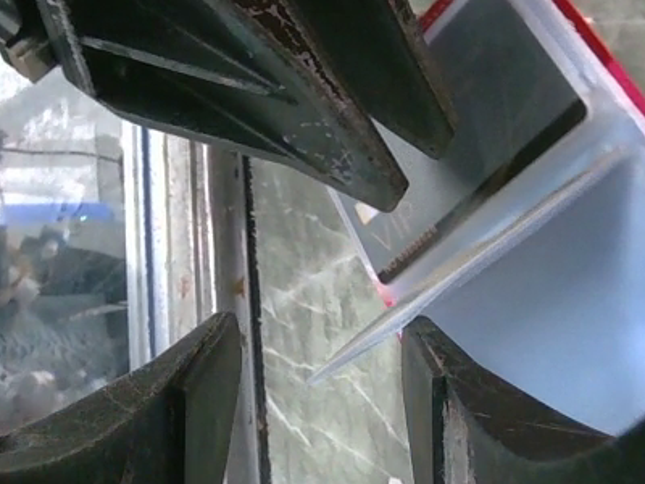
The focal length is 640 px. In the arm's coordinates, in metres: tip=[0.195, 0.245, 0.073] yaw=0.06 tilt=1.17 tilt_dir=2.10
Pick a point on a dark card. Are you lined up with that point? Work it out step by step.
Dark card: at (494, 110)
Spot straight below the gripper: (469, 318)
Gap right in the image ≈ 0.012 m
Gap up in the image ≈ 0.059 m
Image right, in the arm's axes = (cos(yaw), sin(yaw)) = (cos(0.06), sin(0.06)) = (0.998, 0.060)
Image up, in the arm's axes = (-sin(yaw), cos(yaw)) = (-0.060, 0.998)
Move = gap right × image right + gap up × image up = 0.012 × (0.998, 0.060) + 0.059 × (-0.060, 0.998) = (0.008, 0.060) m
Target = tip + move = (0.195, 0.245) + (0.008, 0.060) = (0.203, 0.305) m
Distance to move = √(0.008² + 0.060²) = 0.061 m
Lined up (within 0.02 m)? 0.061 ≥ 0.02, so no
